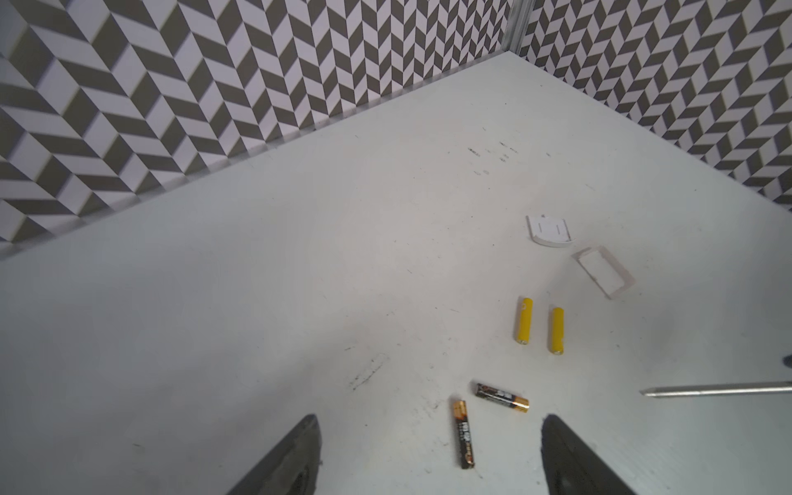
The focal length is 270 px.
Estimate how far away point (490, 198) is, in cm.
35.7
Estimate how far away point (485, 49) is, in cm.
58.7
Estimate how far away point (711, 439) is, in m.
0.239
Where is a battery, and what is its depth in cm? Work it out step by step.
Pixel: (493, 394)
Edges: (476, 388), (529, 406)
Size in pixels = sqrt((529 - 476)^2 + (406 - 388)^2) = 56 px
Physical size: about 4.4 cm
Distance from the camera = focal length * physical size / size in pixels = 270 * 4.4 / 56 = 21.2 cm
